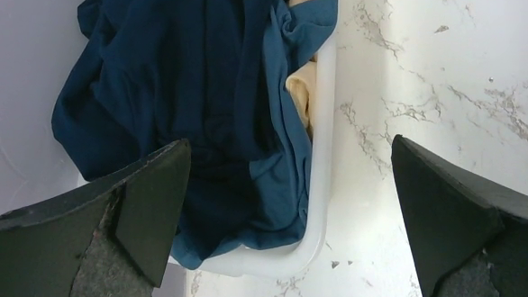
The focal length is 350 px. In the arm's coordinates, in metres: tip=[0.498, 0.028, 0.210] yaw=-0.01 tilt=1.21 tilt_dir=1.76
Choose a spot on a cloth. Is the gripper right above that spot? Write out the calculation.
Cloth: at (297, 31)
Where the gripper would land: (393, 176)
Offset right in the picture ~ -0.033 m
Offset up in the picture ~ 0.096 m
Picture right, in the arm's axes = (cos(yaw), sin(yaw)) = (cos(-0.01), sin(-0.01)) = (1.000, -0.010)
Picture up, in the arm's axes = (-sin(yaw), cos(yaw)) = (0.010, 1.000)
Move = offset right * picture right + offset up * picture up = -0.033 * (1.000, -0.010) + 0.096 * (0.010, 1.000) = (-0.032, 0.096) m
Target = tip + move = (0.498, 0.028) + (-0.032, 0.096) = (0.466, 0.124) m
Distance to move = sqrt((-0.032)**2 + 0.096**2) = 0.101 m
Lined up (within 0.02 m)? 0.101 >= 0.02, so no
